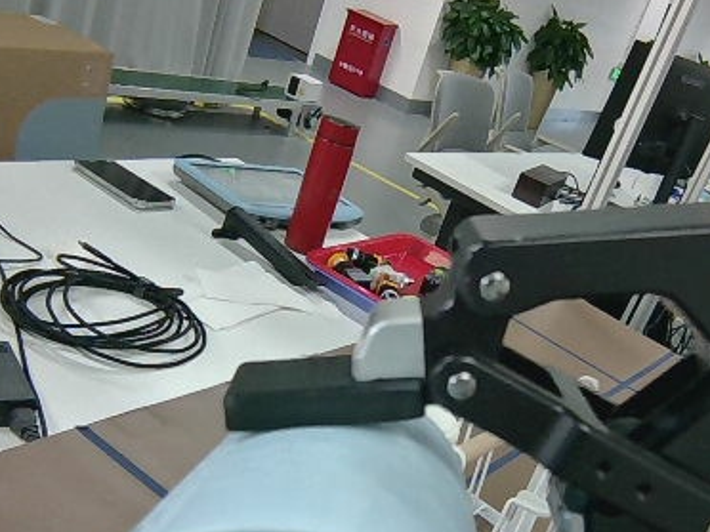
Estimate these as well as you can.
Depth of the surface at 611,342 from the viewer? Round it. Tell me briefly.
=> 4 ft.
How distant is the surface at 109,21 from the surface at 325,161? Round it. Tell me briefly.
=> roughly 10 ft
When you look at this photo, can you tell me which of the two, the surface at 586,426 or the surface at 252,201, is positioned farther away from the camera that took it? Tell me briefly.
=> The surface at 252,201 sits farther back.
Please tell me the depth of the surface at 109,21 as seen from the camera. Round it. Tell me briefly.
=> It's 14 ft away.
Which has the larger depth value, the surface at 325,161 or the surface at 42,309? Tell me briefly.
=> The surface at 325,161, it's more distant.
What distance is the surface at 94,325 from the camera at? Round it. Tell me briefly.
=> 3 ft from the camera.
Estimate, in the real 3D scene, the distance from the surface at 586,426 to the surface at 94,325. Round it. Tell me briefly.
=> Roughly 3 ft in a straight line.
